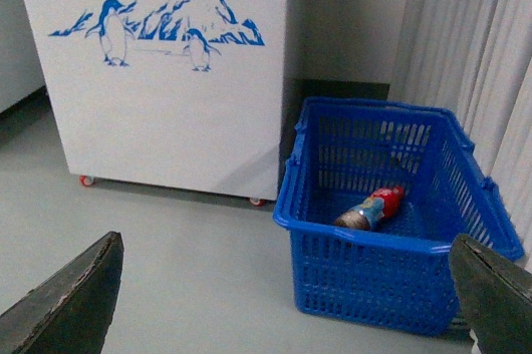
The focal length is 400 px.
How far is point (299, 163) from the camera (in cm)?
70.7
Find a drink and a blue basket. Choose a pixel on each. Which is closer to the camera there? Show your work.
Drink: at (370, 210), depth ~ 84.6 cm
Blue basket: at (382, 277), depth ~ 60.3 cm
Depths: 60.3 < 84.6
Closer to the camera: blue basket
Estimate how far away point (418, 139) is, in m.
0.867
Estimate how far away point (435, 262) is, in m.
0.552
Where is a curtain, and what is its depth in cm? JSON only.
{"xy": [522, 63], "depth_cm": 53.9}
